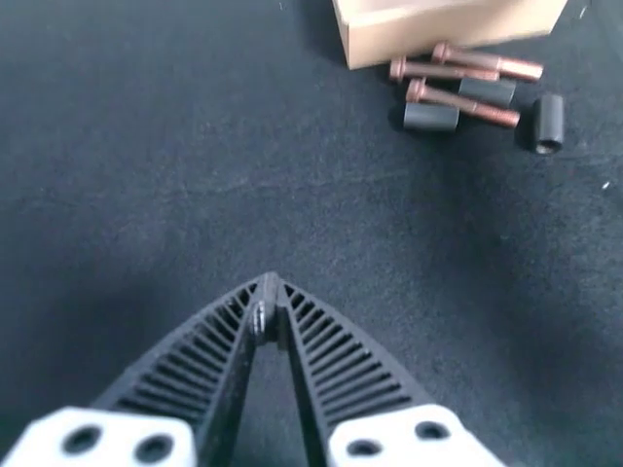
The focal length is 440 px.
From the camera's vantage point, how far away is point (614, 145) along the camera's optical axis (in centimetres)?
26.7

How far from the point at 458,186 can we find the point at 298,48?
15.6cm

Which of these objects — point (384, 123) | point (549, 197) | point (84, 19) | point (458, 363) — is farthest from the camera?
point (84, 19)

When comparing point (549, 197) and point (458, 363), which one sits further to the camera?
point (549, 197)

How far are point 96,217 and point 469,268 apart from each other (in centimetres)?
23.6

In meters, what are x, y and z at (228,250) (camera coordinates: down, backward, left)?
(0.011, -0.270, 0.051)

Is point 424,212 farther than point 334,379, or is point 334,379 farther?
point 424,212

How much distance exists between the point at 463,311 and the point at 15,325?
0.26 meters

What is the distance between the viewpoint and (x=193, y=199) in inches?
11.31

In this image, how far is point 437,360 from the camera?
0.23 metres

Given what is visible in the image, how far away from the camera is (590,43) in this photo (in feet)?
0.97

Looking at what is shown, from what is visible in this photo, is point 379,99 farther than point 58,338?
Yes

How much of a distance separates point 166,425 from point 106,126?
11.51 inches

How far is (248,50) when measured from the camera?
32.9cm

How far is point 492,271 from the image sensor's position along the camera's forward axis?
0.811 ft

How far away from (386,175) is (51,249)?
22.0 cm

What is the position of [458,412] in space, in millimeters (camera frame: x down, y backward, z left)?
(90, -221, -74)

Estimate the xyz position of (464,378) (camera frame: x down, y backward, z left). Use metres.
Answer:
(0.075, -0.227, -0.079)

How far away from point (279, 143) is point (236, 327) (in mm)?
206

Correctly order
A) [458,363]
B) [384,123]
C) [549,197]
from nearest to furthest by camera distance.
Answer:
[458,363] → [549,197] → [384,123]

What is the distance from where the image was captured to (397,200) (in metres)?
0.27

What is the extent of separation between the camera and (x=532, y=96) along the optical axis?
287 mm

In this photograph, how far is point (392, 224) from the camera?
0.871ft
